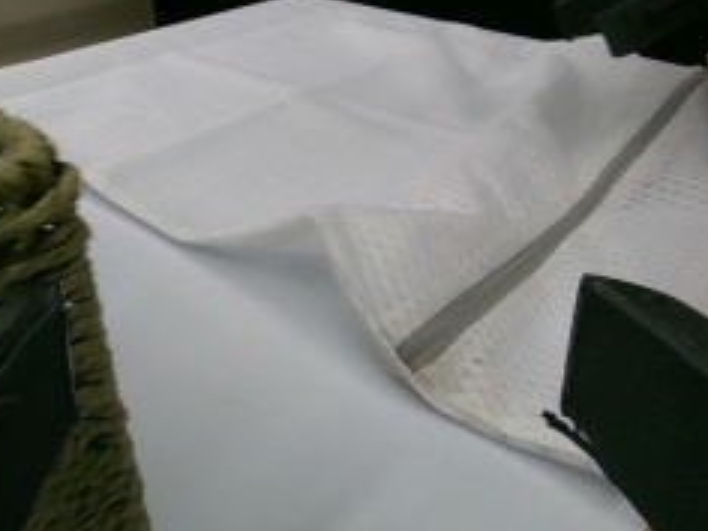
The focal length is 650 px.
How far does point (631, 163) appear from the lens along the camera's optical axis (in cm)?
38.7

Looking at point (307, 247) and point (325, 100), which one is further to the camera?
point (325, 100)

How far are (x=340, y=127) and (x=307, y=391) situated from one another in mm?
230

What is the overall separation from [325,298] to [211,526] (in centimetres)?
11.4

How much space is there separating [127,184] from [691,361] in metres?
0.308

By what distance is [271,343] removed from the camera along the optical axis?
0.249m

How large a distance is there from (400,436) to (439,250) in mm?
94

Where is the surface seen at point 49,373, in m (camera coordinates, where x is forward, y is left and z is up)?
(0.079, 0.039, -0.014)

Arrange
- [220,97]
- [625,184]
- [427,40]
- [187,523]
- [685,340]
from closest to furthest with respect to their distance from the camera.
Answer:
[685,340] < [187,523] < [625,184] < [220,97] < [427,40]

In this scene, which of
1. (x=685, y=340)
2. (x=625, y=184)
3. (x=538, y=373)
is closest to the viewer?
(x=685, y=340)

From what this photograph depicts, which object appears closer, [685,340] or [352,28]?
[685,340]

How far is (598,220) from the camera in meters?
0.338

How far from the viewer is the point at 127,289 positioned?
0.267m

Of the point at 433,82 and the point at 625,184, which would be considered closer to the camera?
the point at 625,184

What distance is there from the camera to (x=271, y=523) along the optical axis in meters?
0.187

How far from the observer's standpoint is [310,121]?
42.3cm

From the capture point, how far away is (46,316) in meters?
0.079

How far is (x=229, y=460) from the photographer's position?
203mm

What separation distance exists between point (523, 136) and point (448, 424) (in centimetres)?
21.0

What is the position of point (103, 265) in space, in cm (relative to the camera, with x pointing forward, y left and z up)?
(28.0, 11.2, 0.0)

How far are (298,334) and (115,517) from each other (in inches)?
4.57

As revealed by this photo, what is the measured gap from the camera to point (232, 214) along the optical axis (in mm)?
323

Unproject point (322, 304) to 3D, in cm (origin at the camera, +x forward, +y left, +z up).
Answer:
(27.1, 1.4, -1.6)
